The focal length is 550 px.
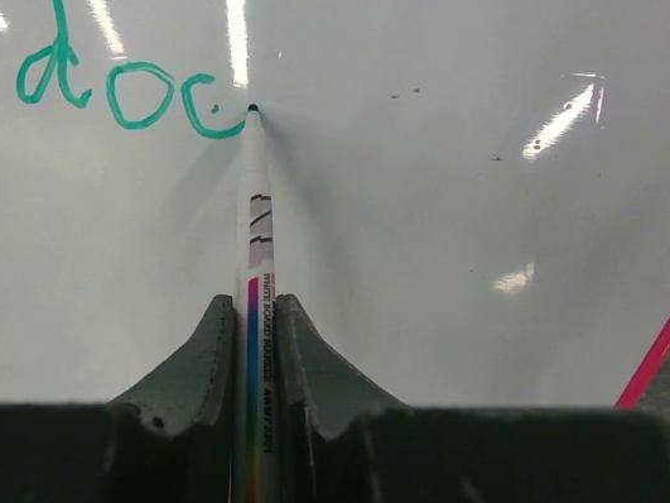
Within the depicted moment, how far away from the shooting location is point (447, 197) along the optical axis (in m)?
0.188

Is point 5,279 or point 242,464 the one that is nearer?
point 242,464

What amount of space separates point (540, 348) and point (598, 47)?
4.27 inches

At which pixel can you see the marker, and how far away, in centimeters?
[251, 218], 14.3 centimeters

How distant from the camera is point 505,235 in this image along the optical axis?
0.193 m

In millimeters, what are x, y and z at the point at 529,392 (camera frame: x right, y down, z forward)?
(76, 56, 229)

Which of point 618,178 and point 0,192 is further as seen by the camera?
point 0,192

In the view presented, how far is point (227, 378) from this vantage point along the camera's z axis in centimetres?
9.3

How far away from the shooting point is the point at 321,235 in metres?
0.199

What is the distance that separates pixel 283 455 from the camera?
3.60 inches

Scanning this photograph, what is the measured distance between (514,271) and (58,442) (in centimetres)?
18.6

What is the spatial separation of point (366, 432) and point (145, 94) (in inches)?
6.58

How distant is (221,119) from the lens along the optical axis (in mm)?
179

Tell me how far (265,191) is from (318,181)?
0.139 ft

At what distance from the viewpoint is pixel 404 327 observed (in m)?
0.217

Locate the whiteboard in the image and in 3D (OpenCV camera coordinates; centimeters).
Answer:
(438, 254), at (3.6, 0.1, 19.9)

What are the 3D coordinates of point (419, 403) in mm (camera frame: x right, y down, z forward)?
(35, 65, 239)

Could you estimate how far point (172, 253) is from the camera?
0.210 metres

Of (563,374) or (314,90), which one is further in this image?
(563,374)
